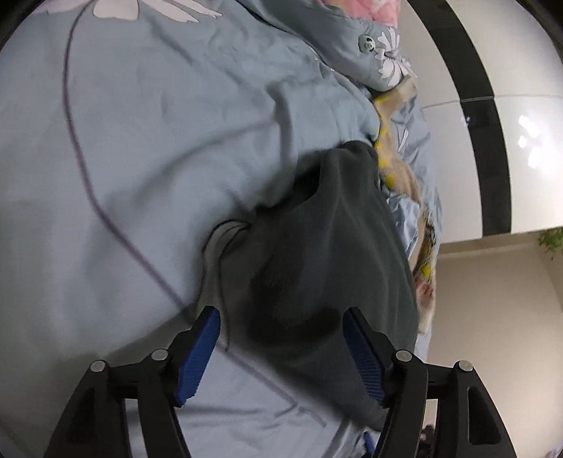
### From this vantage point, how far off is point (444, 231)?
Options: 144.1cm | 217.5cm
144.1cm

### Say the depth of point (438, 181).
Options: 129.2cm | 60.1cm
129.2cm

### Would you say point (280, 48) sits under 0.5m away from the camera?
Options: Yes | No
Yes

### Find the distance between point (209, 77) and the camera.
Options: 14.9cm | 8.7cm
14.9cm

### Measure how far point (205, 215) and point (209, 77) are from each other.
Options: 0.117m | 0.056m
0.117m

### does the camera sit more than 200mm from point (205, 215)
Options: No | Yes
No

